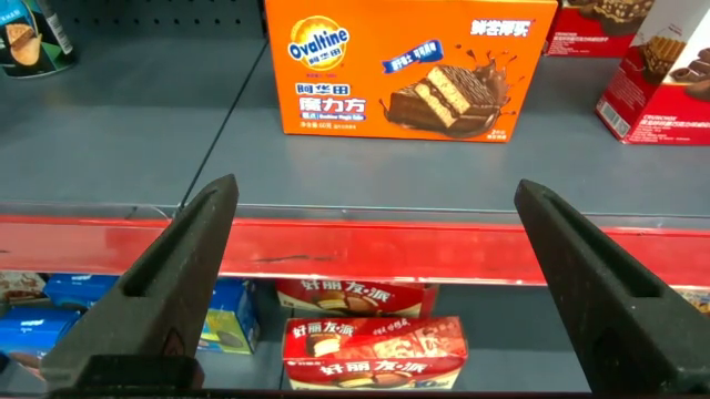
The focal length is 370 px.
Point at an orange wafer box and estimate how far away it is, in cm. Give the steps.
Location: (411, 67)
Endpoints: (274, 71), (534, 71)
Apparent size = 534 - 274 = 260 px
True size ≈ 17.8 cm
Distance = focal length * true size / apparent size = 370 * 17.8 / 260 = 25.3 cm
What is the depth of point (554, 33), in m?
0.393
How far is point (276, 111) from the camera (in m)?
0.322
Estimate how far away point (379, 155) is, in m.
0.275
